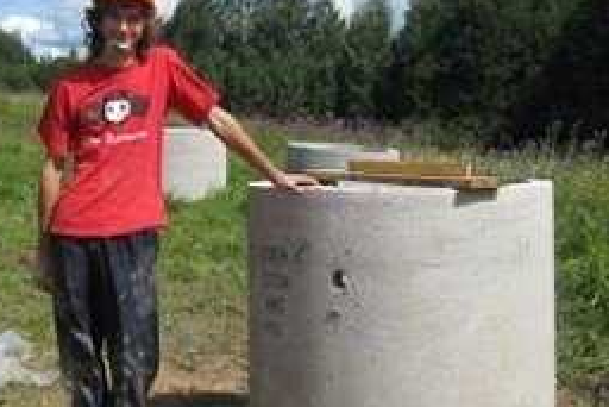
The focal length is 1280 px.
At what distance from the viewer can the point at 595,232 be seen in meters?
8.73

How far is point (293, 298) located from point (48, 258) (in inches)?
33.4

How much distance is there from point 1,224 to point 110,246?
6236 millimetres

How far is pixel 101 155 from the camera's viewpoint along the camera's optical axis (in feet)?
13.9

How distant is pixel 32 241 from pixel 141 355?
220 inches

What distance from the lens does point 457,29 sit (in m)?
39.8

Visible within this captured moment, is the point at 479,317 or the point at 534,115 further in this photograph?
the point at 534,115

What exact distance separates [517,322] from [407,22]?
143 ft

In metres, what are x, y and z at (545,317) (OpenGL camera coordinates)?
(0.85, -0.40, -4.53)

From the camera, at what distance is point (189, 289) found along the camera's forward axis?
8.22 metres

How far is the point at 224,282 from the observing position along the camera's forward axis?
8483 mm

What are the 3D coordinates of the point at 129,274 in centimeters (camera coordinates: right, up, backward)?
(-59, -24, -431)

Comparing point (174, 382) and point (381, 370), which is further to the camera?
point (174, 382)

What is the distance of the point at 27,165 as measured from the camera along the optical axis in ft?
44.3

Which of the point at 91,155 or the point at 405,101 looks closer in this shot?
the point at 91,155

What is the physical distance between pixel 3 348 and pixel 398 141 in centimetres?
1347

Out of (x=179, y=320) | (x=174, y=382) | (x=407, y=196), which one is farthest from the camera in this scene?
(x=179, y=320)

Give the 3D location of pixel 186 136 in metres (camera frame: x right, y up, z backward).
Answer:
(-1.14, 0.64, -12.36)

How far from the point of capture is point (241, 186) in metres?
13.2

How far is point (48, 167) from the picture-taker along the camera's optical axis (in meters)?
4.31

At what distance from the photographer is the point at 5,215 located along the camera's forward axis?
10.7 meters

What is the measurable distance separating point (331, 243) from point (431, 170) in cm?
45

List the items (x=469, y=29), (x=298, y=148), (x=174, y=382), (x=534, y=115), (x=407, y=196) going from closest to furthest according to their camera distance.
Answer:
(x=407, y=196) → (x=174, y=382) → (x=298, y=148) → (x=534, y=115) → (x=469, y=29)
